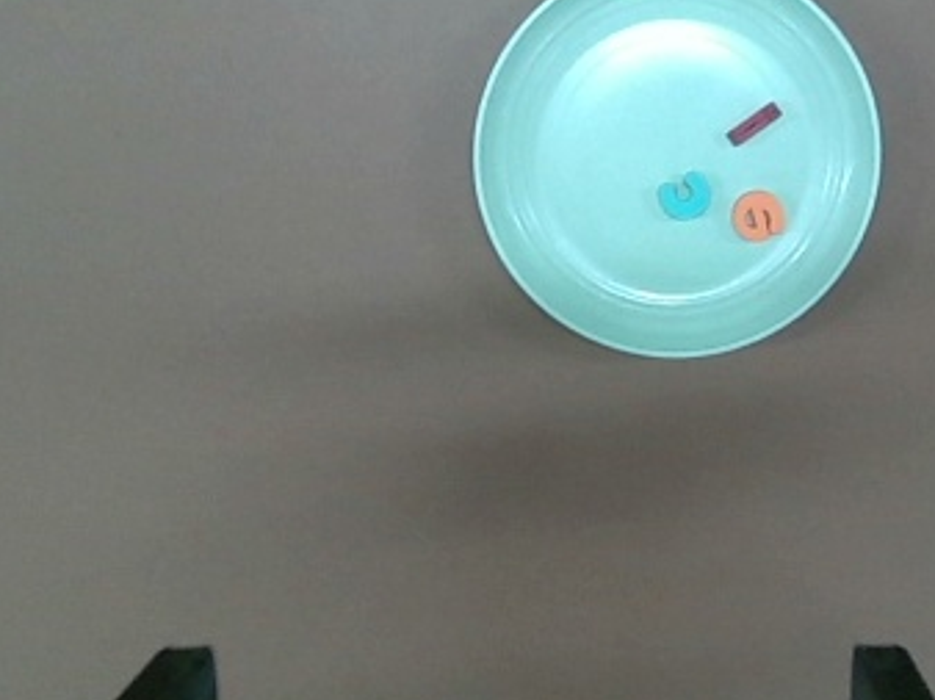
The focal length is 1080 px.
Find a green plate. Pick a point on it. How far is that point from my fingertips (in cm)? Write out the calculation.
Where the fingertips would meet: at (538, 669), depth ≈ 16.4 cm
Green plate: at (598, 228), depth ≈ 54.8 cm
Forward = object depth - fingertip depth = 54.8 - 16.4 = 38.4 cm
Right of the fingertips ≈ 0.7 cm
Down from the fingertips ≈ -8.0 cm
Distance = √(forward² + right² + down²) = √(38.4² + 0.7² + (-8.0)²) = 39.2 cm
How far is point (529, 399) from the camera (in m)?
0.57
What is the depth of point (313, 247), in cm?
55.4
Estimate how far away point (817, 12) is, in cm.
50.7
